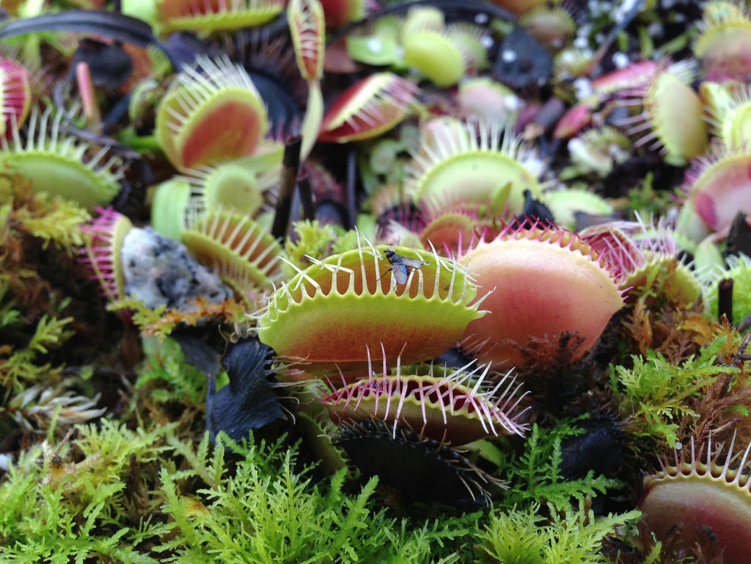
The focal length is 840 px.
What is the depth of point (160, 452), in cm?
11.5
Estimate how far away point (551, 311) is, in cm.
10.2
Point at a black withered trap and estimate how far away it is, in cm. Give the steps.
Position in the image: (414, 464)
Edges: (339, 434), (489, 494)
Size in pixels = sqrt((489 - 339)**2 + (494 - 434)**2) = 162 px
True size ~ 1.8 cm
Distance from the camera = focal length * true size / size in pixels = 840 * 1.8 / 162 = 9.3 cm
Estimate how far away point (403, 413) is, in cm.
9.1
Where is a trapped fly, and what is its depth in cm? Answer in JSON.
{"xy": [402, 266], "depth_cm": 9.1}
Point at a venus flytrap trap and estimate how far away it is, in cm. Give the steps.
Position in the image: (368, 310)
Edges: (257, 323), (480, 299)
Size in pixels = sqrt((480 - 257)**2 + (323 - 299)**2) = 224 px
True size ~ 2.5 cm
Distance from the camera = focal length * true size / size in pixels = 840 * 2.5 / 224 = 9.4 cm
